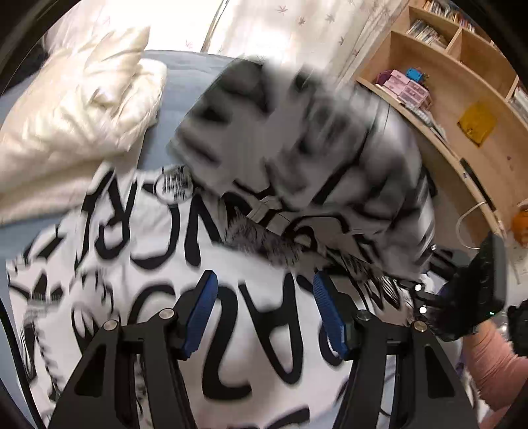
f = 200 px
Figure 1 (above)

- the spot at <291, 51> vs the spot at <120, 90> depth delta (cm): 69
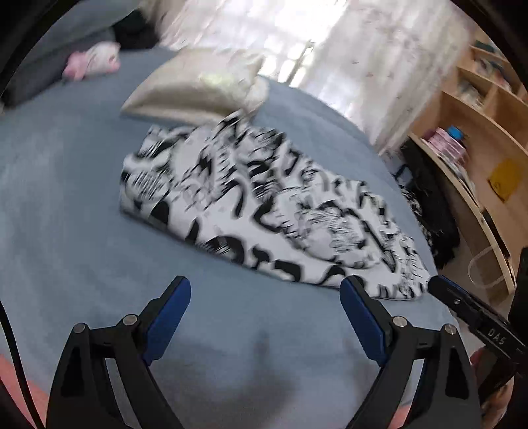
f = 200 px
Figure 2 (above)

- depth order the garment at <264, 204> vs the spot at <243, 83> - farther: spot at <243, 83>
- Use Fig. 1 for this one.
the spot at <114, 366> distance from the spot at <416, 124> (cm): 119
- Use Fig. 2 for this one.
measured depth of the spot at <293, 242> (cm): 27
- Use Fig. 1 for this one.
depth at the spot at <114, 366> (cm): 4
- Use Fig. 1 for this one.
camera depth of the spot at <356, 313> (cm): 8
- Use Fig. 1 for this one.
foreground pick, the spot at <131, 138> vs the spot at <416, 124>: spot at <131, 138>
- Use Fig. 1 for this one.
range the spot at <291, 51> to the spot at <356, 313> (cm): 128
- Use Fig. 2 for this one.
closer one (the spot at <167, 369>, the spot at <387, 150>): spot at <167, 369>
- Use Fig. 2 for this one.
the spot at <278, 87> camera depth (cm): 92
